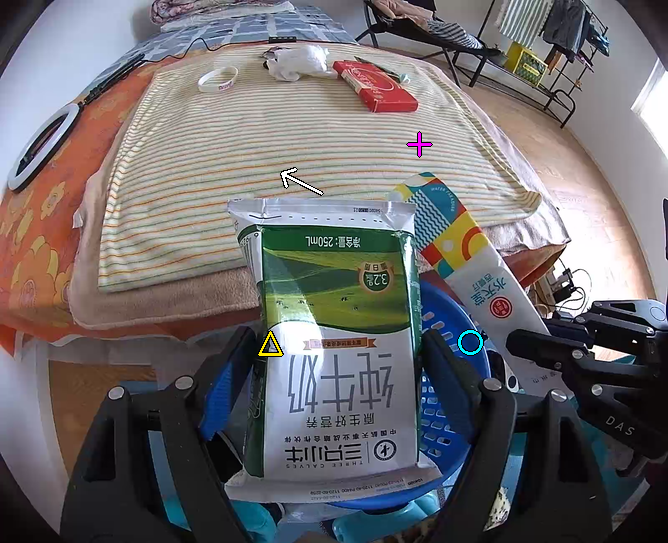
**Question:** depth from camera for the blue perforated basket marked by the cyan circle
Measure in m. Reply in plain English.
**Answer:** Depth: 0.248 m.

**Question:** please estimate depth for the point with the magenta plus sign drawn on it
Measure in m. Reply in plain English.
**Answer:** Somewhere near 0.278 m.

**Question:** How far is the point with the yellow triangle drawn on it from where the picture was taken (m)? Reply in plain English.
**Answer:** Somewhere near 0.086 m.

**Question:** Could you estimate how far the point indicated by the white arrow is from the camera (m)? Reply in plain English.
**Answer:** Close to 0.225 m.

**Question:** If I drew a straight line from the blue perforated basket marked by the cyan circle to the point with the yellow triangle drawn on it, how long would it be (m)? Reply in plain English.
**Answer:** Close to 0.244 m.

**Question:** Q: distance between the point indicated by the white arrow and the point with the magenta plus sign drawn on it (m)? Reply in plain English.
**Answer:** Around 0.173 m.

